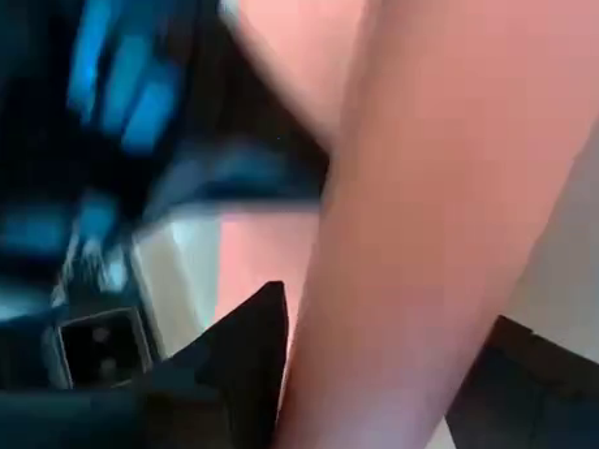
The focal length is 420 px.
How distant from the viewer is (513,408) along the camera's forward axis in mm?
62

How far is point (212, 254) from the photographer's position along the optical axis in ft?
0.680

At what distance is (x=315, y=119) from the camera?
0.152 meters

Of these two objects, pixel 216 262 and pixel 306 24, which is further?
pixel 216 262

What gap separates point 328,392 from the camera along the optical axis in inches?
2.89

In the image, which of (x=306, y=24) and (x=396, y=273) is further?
(x=306, y=24)

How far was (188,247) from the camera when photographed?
0.223m

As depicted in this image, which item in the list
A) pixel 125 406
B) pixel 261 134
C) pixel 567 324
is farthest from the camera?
pixel 261 134

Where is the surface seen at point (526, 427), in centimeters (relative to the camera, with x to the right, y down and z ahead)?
(3.3, 3.0, 5.9)

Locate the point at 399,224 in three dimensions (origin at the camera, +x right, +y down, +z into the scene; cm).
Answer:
(1.5, 0.0, 6.3)

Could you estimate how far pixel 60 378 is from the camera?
233 mm

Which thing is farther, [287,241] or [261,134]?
[287,241]

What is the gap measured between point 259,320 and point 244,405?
1.9 centimetres

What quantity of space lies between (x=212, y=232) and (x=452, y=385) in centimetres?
15.1

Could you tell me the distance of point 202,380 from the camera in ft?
0.189

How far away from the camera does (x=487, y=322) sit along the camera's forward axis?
0.069m

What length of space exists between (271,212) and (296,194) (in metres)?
0.033

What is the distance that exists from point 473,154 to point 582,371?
35mm

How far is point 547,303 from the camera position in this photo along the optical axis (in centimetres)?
10.2

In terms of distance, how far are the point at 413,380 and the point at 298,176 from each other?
0.265ft

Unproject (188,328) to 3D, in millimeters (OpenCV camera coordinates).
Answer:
(-60, 56, 229)

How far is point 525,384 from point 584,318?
0.167ft

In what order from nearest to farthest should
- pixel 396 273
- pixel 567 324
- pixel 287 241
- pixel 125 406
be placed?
pixel 125 406 < pixel 396 273 < pixel 567 324 < pixel 287 241
